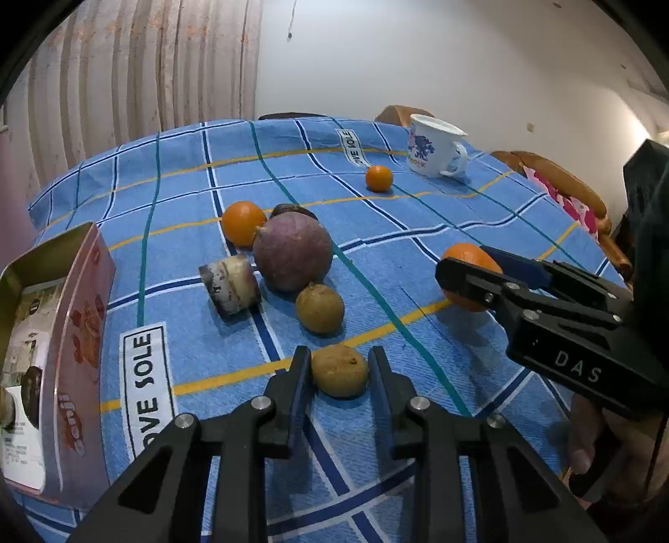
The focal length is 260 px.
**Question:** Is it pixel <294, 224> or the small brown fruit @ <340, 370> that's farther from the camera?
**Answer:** pixel <294, 224>

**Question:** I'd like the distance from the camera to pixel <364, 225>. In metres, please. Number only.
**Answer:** 0.234

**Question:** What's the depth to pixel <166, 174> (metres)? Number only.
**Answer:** 0.283

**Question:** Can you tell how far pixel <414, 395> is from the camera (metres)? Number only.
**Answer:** 0.085

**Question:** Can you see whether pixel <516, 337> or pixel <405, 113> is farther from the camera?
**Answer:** pixel <405, 113>

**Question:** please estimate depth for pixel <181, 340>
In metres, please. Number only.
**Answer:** 0.128

